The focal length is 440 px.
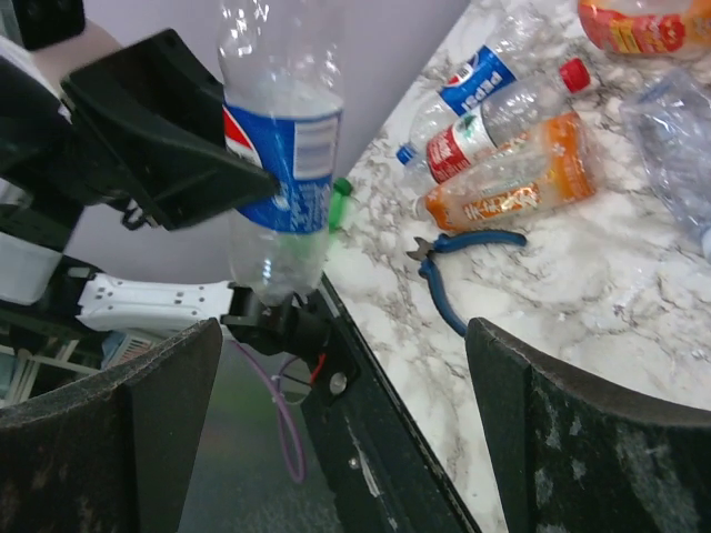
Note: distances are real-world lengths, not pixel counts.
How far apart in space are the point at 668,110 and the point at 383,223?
0.354m

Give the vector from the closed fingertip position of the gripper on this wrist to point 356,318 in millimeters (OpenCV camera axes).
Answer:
(2, 46, 444)

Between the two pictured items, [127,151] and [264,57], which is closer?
[264,57]

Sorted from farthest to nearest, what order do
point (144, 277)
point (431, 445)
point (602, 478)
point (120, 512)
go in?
point (144, 277), point (431, 445), point (120, 512), point (602, 478)

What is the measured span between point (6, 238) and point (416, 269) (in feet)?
1.365

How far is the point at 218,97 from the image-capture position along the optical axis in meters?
0.267

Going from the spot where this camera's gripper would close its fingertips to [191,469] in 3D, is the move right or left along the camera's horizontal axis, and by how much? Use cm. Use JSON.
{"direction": "left", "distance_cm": 4.2}

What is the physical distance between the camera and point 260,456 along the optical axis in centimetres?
62.4

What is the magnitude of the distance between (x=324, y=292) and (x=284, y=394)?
6.42 inches

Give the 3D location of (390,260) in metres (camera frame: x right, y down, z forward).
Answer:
(0.042, -0.013, 0.587)

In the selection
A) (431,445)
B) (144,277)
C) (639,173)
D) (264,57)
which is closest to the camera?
(264,57)

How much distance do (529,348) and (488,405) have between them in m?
0.023

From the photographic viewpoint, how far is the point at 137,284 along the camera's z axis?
1.788 feet

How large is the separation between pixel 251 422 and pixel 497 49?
0.655 metres

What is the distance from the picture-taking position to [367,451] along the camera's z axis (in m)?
0.481

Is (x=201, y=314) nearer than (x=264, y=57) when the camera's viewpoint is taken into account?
No

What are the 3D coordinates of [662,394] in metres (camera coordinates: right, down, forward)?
(0.214, 0.088, 0.302)

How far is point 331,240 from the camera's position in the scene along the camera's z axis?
28.35 inches

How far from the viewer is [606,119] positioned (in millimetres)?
426

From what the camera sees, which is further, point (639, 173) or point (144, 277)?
point (144, 277)

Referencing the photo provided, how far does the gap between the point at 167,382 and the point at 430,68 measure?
717mm

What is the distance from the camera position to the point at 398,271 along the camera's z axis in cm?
56.5

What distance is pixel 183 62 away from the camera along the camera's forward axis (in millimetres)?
269

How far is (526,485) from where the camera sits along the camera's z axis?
0.096 metres

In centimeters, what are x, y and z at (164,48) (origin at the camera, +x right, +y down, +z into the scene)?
(-11.9, -13.6, 26.4)

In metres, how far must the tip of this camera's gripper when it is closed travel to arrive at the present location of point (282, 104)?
0.127

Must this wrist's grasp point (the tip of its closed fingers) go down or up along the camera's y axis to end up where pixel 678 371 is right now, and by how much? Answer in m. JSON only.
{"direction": "down", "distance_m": 0.052}
